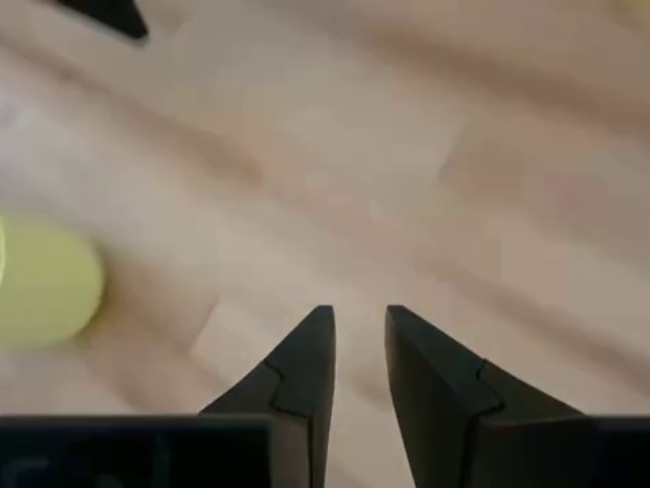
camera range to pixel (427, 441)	0.079 meters
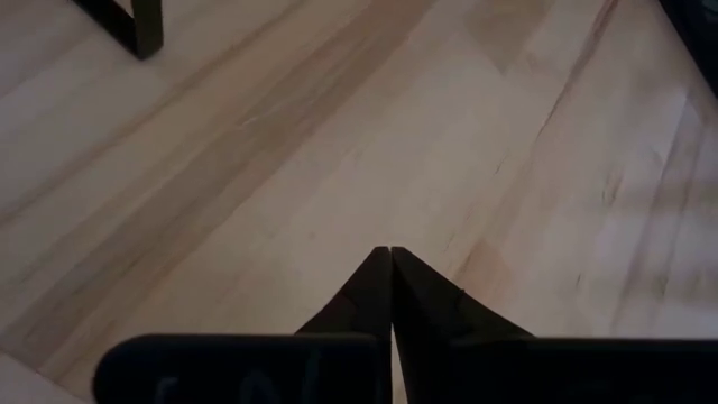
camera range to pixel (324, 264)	0.168 meters
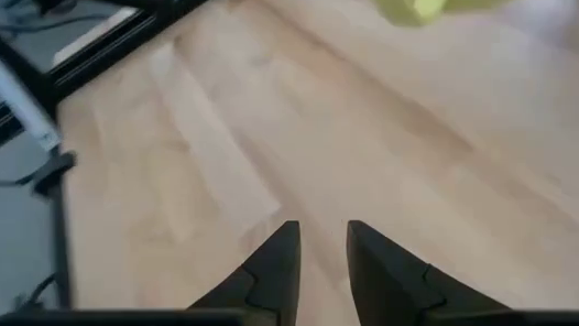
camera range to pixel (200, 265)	0.279 meters
